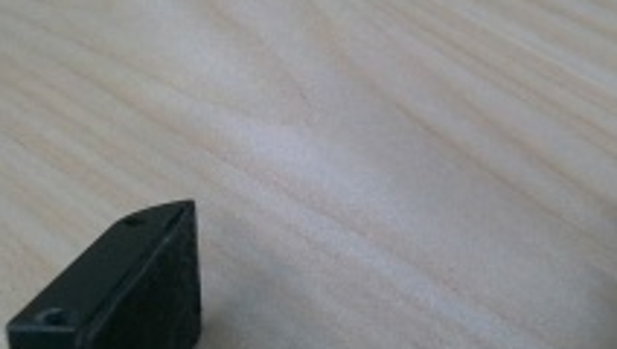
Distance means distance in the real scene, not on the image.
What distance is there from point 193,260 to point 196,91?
0.178ft

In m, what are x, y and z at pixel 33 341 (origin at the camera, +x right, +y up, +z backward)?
(-0.025, -0.015, -0.059)

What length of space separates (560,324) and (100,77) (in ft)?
0.338

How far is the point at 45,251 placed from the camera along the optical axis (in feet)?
0.383

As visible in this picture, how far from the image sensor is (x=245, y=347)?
105 mm

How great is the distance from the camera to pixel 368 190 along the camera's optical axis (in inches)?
4.66

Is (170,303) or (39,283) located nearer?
(170,303)

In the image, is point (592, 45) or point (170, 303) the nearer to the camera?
point (170, 303)

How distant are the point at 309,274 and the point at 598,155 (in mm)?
60

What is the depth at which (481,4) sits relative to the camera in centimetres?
14.0

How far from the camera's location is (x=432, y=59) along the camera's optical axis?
133 millimetres

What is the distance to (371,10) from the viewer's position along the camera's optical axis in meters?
0.142

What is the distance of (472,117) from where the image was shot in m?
0.125

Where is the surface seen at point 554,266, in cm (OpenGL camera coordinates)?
(4.3, -1.6, -10.8)

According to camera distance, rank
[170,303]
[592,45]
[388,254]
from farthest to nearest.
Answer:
[592,45] > [388,254] > [170,303]

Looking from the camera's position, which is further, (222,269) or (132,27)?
(132,27)

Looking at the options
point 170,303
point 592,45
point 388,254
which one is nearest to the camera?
point 170,303

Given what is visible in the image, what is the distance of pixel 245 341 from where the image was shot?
0.346 feet

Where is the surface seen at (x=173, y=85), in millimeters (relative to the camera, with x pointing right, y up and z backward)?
(-28, 18, -135)

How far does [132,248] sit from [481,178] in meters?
0.069

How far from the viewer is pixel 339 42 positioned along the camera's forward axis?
13.8 centimetres

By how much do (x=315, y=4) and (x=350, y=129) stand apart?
0.114ft
